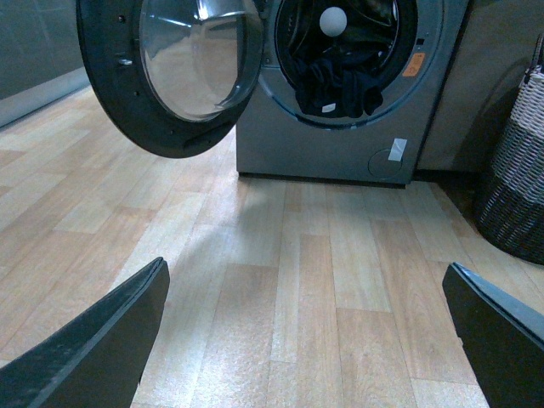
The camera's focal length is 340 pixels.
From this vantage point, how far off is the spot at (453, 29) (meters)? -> 0.903 m
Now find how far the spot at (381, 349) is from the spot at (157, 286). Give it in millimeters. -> 683 mm
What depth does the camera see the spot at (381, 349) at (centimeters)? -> 67.4 cm
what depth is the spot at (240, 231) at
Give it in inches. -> 38.3 in
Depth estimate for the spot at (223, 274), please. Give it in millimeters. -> 831 mm
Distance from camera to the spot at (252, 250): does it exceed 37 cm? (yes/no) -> yes
